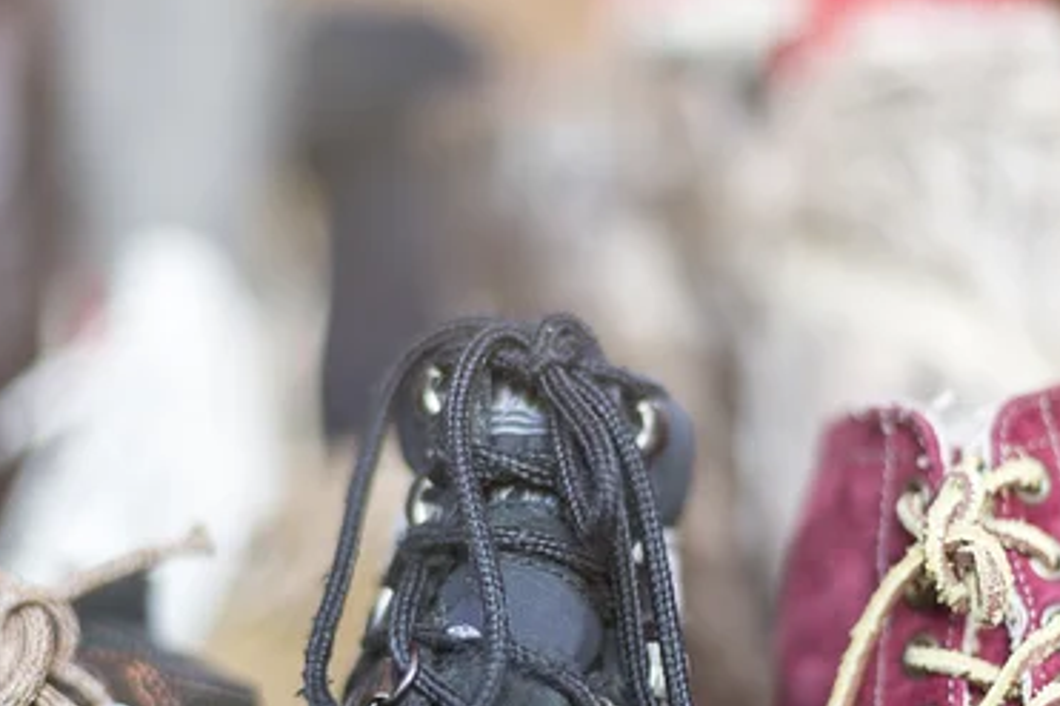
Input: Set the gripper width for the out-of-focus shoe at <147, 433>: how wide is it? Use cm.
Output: It measures about 9.7 centimetres.
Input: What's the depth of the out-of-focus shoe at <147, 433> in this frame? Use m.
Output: 0.814 metres, roughly.
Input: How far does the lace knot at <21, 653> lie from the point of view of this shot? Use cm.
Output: I'd say 57.9 centimetres.
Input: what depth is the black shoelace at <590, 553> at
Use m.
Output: It's about 0.567 metres away.
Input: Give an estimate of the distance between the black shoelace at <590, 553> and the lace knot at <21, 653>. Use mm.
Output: I'd say 134 millimetres.
